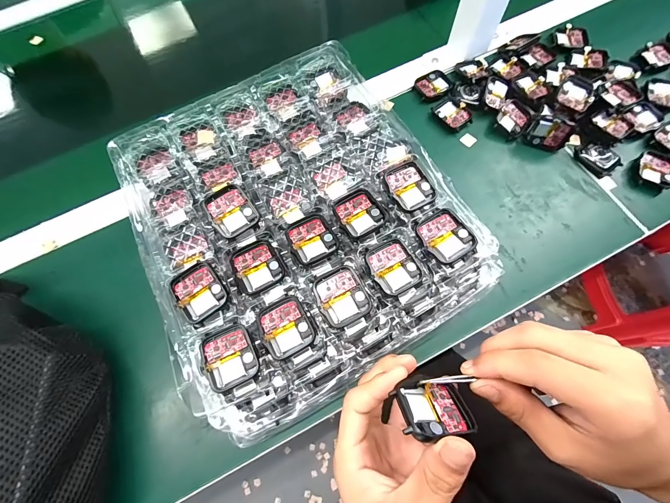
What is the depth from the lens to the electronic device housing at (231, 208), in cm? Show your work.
Opposite edges: (216, 191), (243, 231)
Physical size across the line of sight ≈ 4.3 cm
Size in the image = sqrt((243 - 216)^2 + (231 - 191)^2) = 48 px
Focal length ≈ 300 px
Distance from the camera = focal length * physical size / size in the image = 300 * 4.3 / 48 = 26.9 cm
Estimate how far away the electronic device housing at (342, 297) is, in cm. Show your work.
Opposite edges: (329, 274), (354, 321)
Physical size across the line of sight ≈ 4.2 cm
Size in the image = sqrt((354 - 329)^2 + (321 - 274)^2) = 53 px
Distance from the camera = focal length * physical size / size in the image = 300 * 4.2 / 53 = 23.8 cm
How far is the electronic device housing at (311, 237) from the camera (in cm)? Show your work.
Opposite edges: (292, 252), (333, 232)
Physical size across the line of sight ≈ 3.9 cm
Size in the image = sqrt((333 - 292)^2 + (252 - 232)^2) = 46 px
Distance from the camera = focal length * physical size / size in the image = 300 * 3.9 / 46 = 25.4 cm
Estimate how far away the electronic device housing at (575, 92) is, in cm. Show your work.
Opposite edges: (559, 85), (593, 102)
Physical size across the line of sight ≈ 4.5 cm
Size in the image = sqrt((593 - 559)^2 + (102 - 85)^2) = 38 px
Distance from the camera = focal length * physical size / size in the image = 300 * 4.5 / 38 = 35.5 cm
